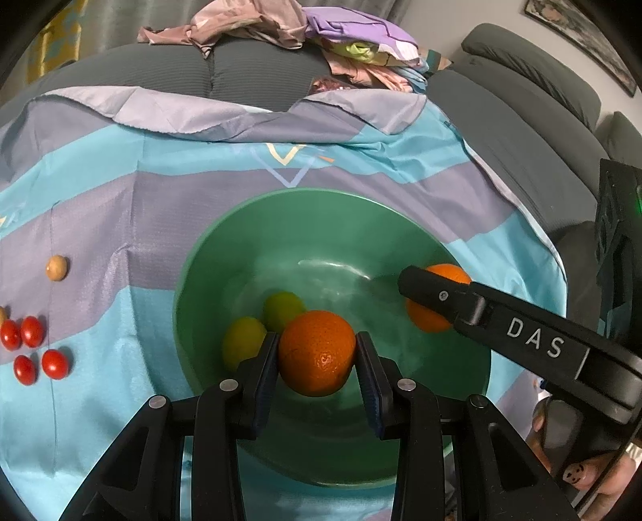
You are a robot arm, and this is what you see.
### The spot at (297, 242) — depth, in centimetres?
Approx. 21.3 cm.

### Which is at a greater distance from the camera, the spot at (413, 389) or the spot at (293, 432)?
The spot at (293, 432).

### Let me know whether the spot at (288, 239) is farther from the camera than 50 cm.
No.

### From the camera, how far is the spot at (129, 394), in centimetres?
Approx. 10.6 cm.

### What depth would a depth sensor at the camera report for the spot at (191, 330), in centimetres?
Approx. 11.5 cm.

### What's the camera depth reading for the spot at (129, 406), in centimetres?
Approx. 10.3 cm.

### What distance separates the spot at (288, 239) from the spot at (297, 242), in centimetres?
Approx. 1.0 cm.

